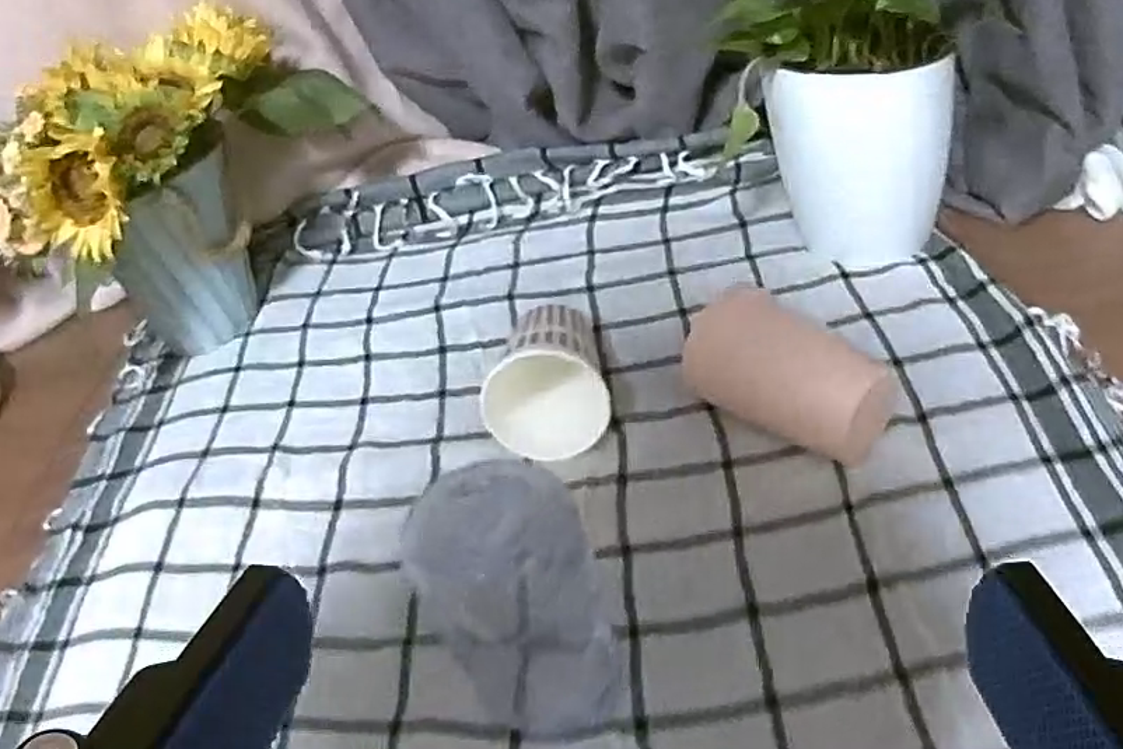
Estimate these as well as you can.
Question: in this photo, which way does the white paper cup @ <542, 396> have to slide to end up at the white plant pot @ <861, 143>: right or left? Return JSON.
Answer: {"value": "right"}

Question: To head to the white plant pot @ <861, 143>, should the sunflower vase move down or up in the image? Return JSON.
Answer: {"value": "up"}

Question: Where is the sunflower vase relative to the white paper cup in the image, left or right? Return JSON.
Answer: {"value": "left"}

